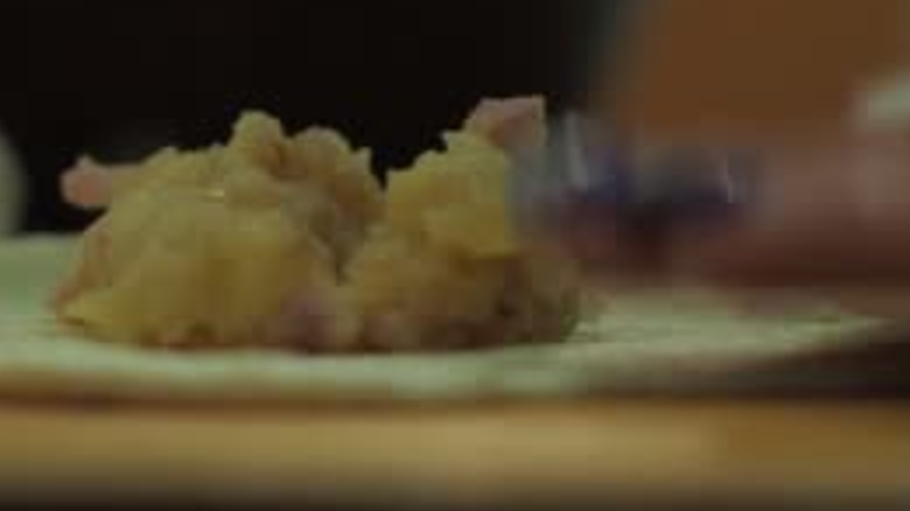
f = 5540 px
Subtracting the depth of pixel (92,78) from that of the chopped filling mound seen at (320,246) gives -0.257 m.
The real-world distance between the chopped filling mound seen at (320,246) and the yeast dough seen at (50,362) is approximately 0.049 m.
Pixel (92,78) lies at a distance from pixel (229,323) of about 0.264 m.
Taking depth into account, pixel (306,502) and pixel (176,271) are 0.122 m apart.
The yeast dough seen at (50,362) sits 0.636 m from the camera.
